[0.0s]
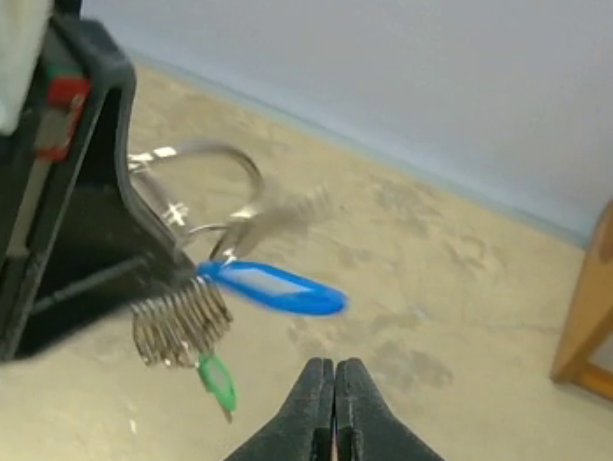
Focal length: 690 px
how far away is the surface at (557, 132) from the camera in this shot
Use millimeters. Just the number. 587
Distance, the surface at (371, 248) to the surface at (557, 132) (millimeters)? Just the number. 188
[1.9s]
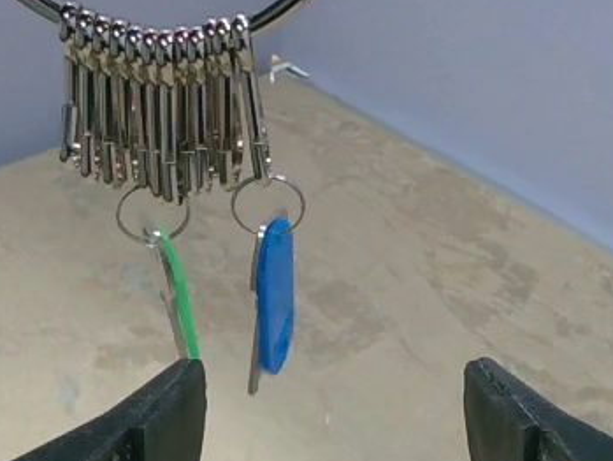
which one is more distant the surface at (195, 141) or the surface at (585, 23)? surface at (585, 23)
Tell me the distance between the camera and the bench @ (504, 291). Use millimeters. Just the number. 578
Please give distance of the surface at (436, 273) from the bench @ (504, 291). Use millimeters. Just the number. 60
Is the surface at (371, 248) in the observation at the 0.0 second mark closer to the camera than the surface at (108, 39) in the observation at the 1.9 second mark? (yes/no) No
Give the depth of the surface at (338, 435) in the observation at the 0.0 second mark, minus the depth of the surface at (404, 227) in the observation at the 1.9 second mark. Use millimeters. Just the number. -543
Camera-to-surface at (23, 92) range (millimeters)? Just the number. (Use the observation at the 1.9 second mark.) 719
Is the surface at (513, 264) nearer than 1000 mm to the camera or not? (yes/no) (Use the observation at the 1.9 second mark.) Yes
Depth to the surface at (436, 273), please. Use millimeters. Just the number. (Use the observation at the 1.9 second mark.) 592
